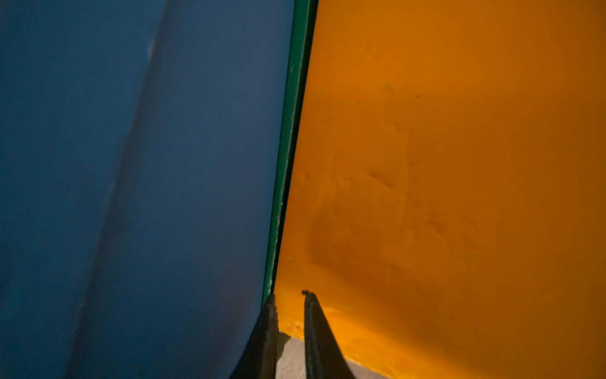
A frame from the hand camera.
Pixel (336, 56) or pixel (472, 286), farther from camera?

pixel (336, 56)

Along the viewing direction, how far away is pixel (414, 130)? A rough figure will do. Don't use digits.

one hundred seven millimetres

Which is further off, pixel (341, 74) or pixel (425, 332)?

pixel (341, 74)

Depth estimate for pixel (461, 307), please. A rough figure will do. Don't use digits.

ninety-eight millimetres

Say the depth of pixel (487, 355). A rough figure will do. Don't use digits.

ninety-three millimetres

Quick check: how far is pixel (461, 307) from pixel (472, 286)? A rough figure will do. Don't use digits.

ten millimetres

